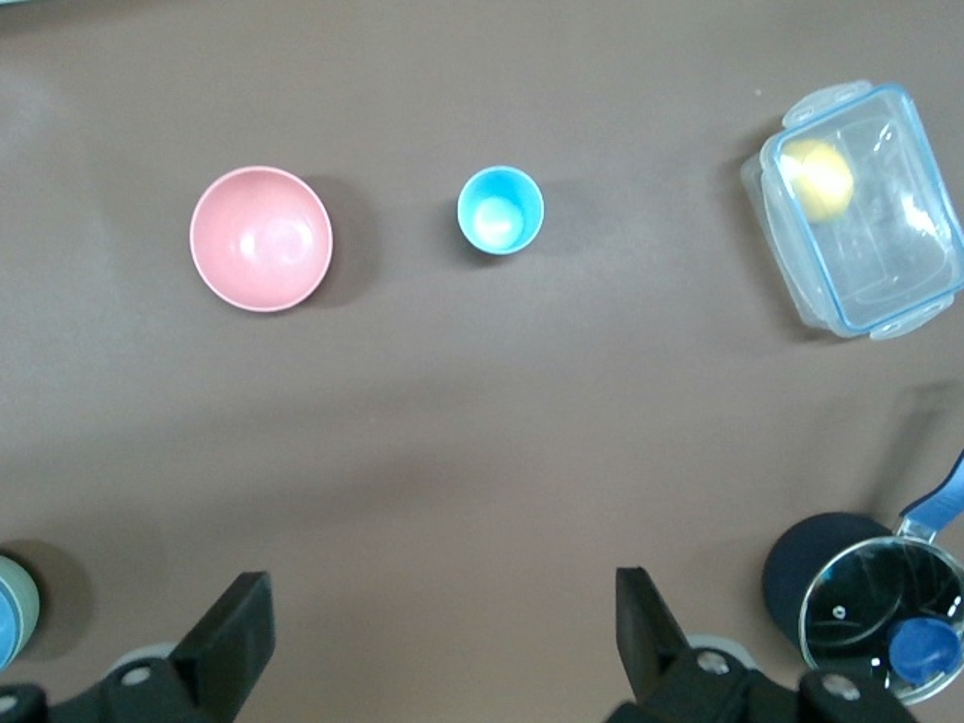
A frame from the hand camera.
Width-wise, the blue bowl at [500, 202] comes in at 8.0cm.
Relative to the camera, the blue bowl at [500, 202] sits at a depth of 59.3cm.
